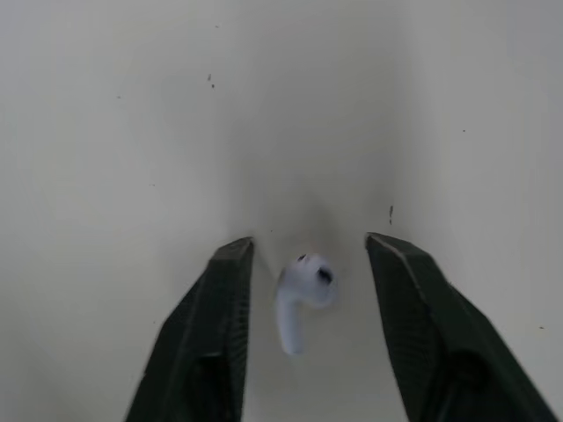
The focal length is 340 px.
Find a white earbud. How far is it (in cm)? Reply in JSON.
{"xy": [305, 281], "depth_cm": 9.8}
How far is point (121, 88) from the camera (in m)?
0.09
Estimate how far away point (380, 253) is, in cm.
8.6
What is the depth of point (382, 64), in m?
0.09
